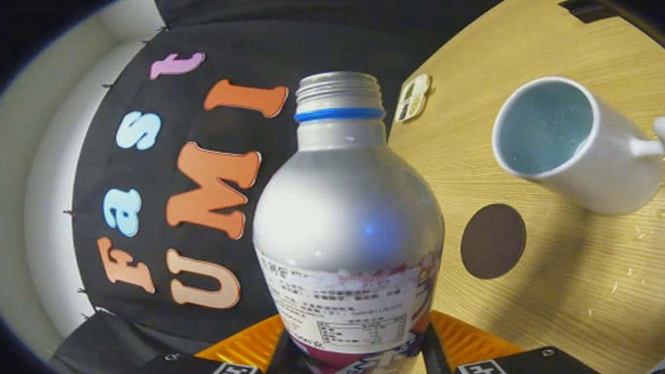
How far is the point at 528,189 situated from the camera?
0.537 ft

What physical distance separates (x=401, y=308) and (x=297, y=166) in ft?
0.205

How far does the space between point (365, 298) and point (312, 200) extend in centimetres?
3.7

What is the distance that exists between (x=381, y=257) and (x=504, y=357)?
65mm

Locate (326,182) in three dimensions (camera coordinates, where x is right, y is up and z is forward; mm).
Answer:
(-2, 2, 77)

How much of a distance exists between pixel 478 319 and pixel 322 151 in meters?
0.196

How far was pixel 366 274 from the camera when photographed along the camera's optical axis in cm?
7.1

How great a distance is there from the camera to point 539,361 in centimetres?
5.3

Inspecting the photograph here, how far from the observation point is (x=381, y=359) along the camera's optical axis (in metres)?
0.085

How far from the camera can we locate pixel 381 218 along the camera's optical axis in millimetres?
72

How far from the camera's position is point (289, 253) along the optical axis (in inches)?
2.95

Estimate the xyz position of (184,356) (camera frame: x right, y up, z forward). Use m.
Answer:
(-0.058, -0.070, 0.071)

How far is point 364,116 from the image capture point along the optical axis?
83mm

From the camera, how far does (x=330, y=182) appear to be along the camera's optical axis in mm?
76

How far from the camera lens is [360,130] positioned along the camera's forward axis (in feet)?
0.274

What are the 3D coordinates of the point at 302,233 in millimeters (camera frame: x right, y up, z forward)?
(-8, -14, 73)

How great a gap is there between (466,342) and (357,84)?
120 mm

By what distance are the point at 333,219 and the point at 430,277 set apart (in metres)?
0.041
